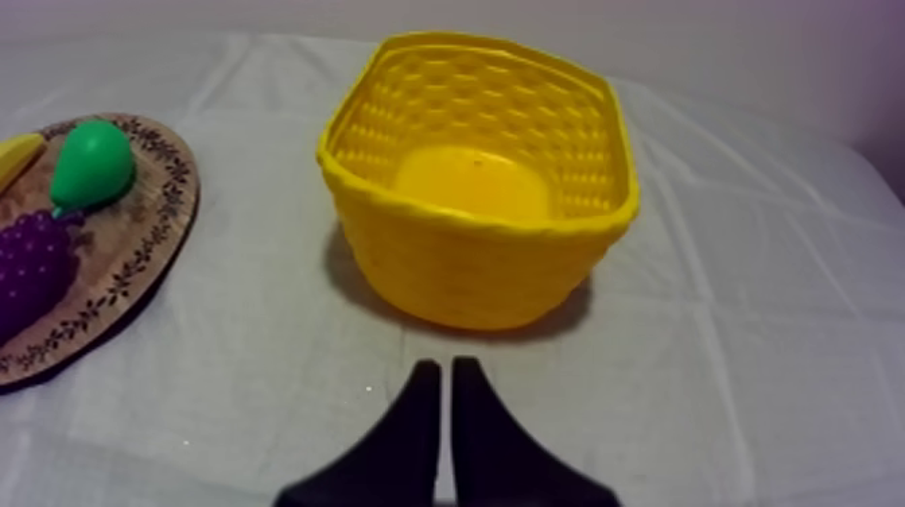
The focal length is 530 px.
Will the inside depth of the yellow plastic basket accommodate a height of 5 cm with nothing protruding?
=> yep
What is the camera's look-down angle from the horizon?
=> about 46°
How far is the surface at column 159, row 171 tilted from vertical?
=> about 82°
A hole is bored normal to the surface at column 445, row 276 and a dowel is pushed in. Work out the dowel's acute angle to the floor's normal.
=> about 85°
